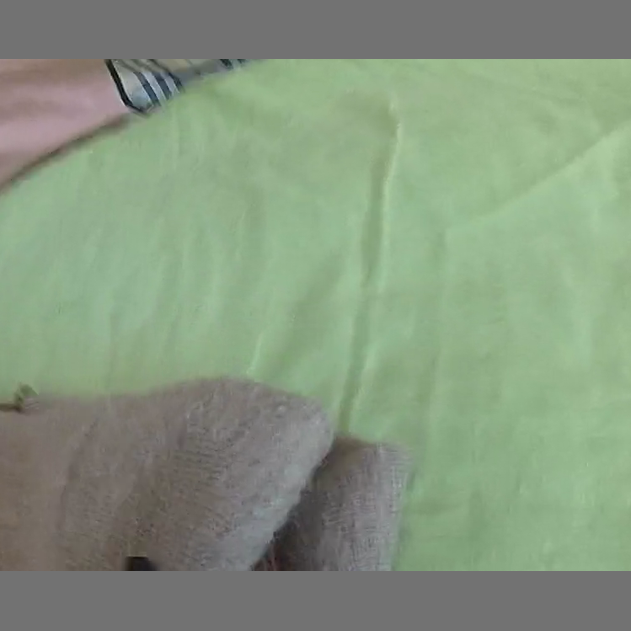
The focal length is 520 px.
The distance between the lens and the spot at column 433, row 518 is 14 centimeters.
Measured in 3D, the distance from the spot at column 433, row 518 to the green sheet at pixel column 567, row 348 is 7 centimeters.
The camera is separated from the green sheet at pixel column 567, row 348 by 16 centimeters.
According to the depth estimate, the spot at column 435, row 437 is 16 centimeters from the camera.
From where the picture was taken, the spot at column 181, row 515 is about 11 centimeters away.
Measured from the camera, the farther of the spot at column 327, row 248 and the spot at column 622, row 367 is the spot at column 327, row 248.
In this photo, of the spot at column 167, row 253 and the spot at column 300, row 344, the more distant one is the spot at column 167, row 253.
